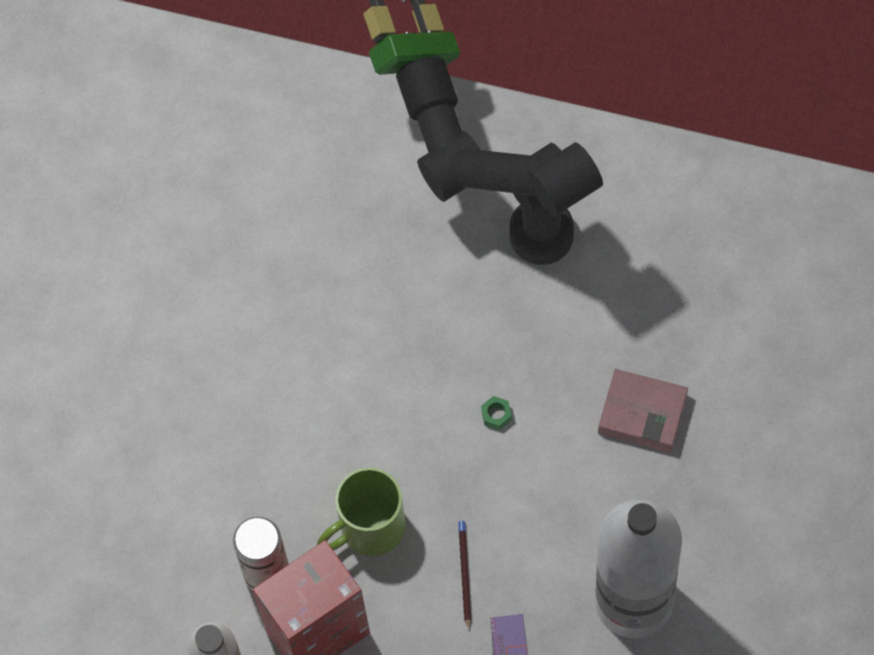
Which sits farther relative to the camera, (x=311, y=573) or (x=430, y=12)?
(x=430, y=12)

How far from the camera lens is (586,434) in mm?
3495

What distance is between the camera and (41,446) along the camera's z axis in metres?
3.511

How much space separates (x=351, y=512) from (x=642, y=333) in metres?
0.399

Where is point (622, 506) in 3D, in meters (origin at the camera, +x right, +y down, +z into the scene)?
(0.195, 0.188, 3.207)

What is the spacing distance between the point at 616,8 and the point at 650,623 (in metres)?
1.572

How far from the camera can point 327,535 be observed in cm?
337.6

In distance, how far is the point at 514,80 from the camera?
15.294ft

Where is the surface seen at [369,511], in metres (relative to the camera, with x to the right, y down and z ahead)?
(-0.077, 0.209, 3.466)

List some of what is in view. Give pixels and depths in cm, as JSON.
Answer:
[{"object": "mug", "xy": [368, 512], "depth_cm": 346.5}]

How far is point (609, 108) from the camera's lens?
4639 millimetres

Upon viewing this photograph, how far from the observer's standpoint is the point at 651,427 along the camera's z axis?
3.466 metres

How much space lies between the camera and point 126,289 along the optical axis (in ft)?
11.740

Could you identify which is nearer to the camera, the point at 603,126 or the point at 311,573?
the point at 311,573

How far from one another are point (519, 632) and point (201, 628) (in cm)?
35.2

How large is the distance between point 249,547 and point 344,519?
115mm

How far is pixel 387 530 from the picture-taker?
133.08 inches
